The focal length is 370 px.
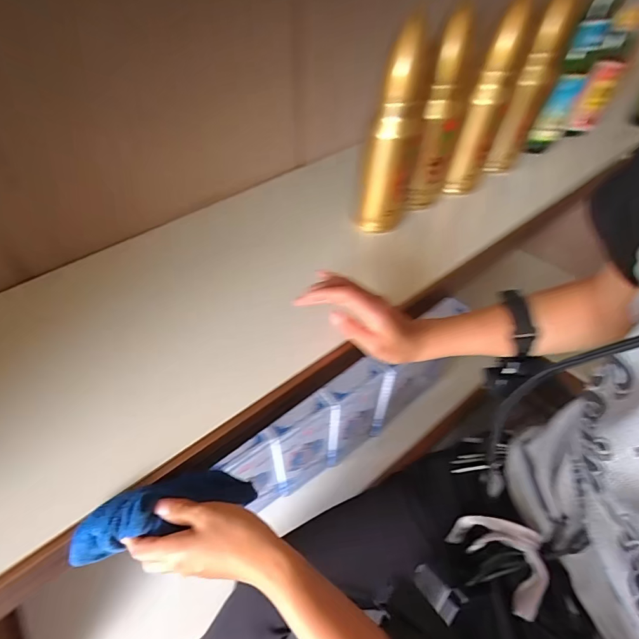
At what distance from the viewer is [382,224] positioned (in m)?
0.565

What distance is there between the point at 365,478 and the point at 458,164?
0.663 meters

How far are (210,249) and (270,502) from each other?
0.537 m

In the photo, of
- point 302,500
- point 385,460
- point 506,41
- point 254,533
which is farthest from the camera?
point 385,460

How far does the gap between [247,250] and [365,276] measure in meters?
0.216

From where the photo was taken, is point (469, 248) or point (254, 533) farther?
point (469, 248)

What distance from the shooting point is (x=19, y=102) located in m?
0.370

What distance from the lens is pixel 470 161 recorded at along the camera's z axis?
0.615 m

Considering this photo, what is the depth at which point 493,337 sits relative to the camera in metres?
0.419

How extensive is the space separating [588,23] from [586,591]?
762 millimetres

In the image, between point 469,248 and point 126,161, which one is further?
point 469,248

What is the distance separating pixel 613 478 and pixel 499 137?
0.579 meters

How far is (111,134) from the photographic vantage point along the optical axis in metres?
0.424

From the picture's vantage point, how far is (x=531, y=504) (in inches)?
14.77

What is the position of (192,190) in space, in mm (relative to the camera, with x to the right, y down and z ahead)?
(-199, -199, 583)

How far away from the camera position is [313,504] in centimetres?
79.9

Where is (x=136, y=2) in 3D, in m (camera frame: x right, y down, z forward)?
(-0.117, -0.200, 0.243)

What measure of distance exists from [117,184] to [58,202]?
90 millimetres

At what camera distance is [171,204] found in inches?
23.57

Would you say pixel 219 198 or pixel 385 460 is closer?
pixel 219 198

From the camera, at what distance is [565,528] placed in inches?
12.95

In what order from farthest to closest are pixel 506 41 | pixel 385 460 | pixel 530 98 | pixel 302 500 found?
pixel 385 460 → pixel 302 500 → pixel 530 98 → pixel 506 41

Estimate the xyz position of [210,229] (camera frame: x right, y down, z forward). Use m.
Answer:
(-0.179, -0.144, 0.606)
